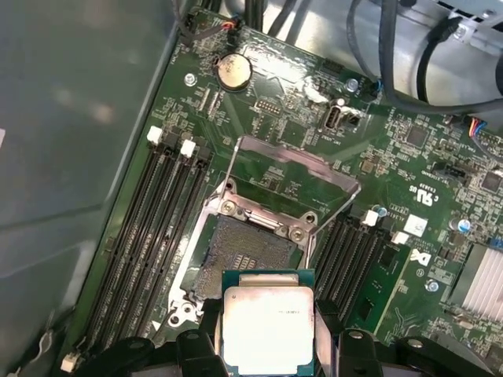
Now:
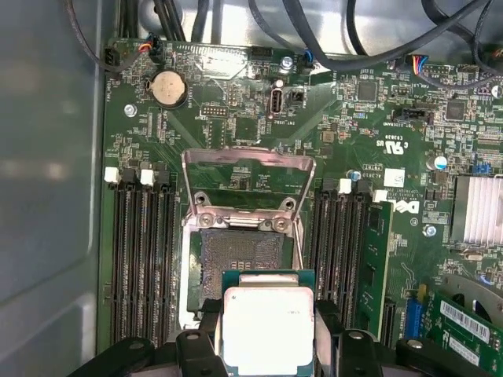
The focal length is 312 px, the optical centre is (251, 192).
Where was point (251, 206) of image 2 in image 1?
[273, 208]
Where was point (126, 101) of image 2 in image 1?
[189, 70]
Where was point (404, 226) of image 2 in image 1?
[409, 274]
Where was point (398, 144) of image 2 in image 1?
[429, 195]
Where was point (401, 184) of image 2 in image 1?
[419, 234]
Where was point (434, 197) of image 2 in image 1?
[446, 256]
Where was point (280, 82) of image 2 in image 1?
[341, 101]
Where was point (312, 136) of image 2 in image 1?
[352, 161]
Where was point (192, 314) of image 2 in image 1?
[184, 292]
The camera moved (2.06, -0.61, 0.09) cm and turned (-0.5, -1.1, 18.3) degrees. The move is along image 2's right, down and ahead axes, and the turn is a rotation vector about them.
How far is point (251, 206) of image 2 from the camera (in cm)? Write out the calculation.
Same point in image 1: (273, 208)
Lens distortion: small
With the camera's turn undone = (273, 208) rotated by (0.5, 1.1, -18.3) degrees = (282, 197)
Shift in x = 282 - 251 = 31 px
Pixels from centre = 282 - 251 = 31 px
Depth = (focal length * move right - pixels from centre * move ahead) / shift = (312 * 2.06 - 31 * 0.09) / 31 = (642.72 - 2.79) / 31 = 639.93 / 31 = 20.6 cm
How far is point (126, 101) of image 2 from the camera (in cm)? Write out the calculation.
Same point in image 1: (189, 70)
Lens distortion: small
With the camera's turn undone = (189, 70) rotated by (0.5, 1.1, -18.3) degrees = (159, 92)
Shift in x = 159 - 126 = 33 px
Pixels from centre = 159 - 251 = -92 px
Depth = (focal length * move right - pixels from centre * move ahead) / shift = (312 * 2.06 - (-92) * 0.09) / 33 = (642.72 - (-8.28)) / 33 = 651 / 33 = 19.7 cm
